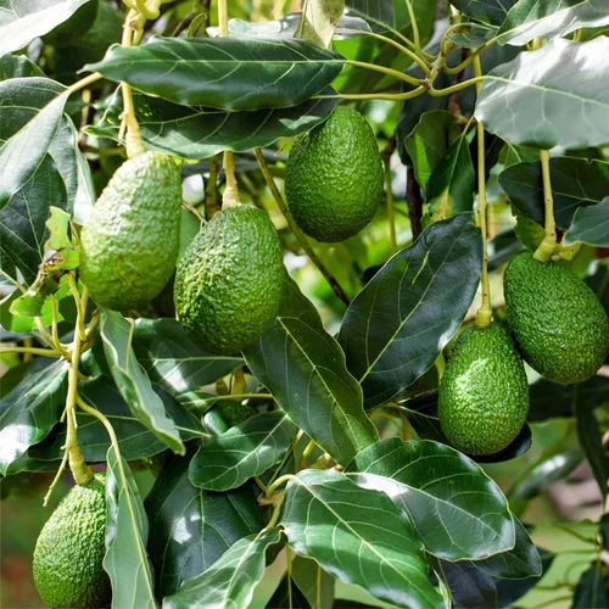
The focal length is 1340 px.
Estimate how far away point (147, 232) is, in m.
0.770
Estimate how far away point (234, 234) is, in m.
0.828
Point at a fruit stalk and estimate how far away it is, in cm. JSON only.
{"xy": [481, 213], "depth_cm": 93.0}
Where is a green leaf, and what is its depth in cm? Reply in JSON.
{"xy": [224, 70], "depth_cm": 82.5}
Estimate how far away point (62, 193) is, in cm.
89.0
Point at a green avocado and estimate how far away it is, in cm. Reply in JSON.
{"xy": [133, 233], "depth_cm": 76.5}
